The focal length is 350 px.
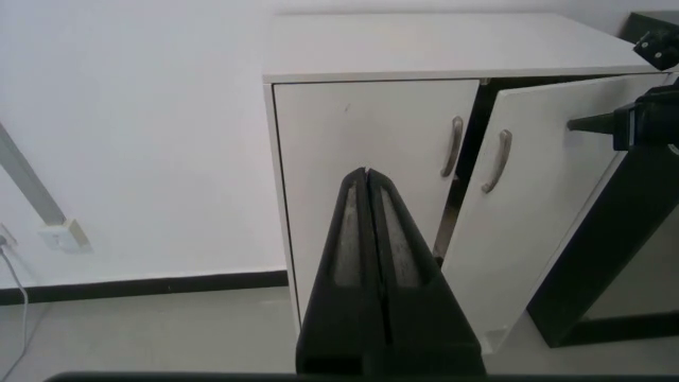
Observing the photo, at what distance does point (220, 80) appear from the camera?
0.697 metres

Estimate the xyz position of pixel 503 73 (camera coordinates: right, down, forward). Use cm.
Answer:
(20.9, -15.3, 43.8)

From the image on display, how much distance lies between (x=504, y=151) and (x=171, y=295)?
1.023 meters

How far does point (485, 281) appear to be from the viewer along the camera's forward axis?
2.396ft

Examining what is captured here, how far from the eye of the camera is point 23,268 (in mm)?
978

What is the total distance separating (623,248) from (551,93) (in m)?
0.483

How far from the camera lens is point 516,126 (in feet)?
1.575

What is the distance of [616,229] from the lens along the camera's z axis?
2.414 ft

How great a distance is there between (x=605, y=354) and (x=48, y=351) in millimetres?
1584

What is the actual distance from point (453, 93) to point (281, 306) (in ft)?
2.746

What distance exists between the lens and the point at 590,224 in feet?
2.622

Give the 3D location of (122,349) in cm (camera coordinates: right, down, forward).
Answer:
(-60.0, 43.2, 97.0)

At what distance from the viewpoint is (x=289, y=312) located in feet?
3.424

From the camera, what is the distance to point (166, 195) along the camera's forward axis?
0.859 metres

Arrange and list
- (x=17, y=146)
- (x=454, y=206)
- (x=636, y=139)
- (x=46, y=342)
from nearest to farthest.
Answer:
1. (x=636, y=139)
2. (x=454, y=206)
3. (x=17, y=146)
4. (x=46, y=342)

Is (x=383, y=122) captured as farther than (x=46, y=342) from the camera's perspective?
No

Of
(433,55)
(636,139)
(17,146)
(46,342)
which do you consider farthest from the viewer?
(46,342)

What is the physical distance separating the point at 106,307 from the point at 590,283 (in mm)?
1323

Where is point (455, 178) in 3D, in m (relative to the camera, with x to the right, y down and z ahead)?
(0.186, -0.026, 0.549)

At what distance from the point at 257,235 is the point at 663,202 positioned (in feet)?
2.936

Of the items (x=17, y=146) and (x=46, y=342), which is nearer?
(x=17, y=146)

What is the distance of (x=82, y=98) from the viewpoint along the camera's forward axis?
70.0 centimetres

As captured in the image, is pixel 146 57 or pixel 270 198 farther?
pixel 270 198
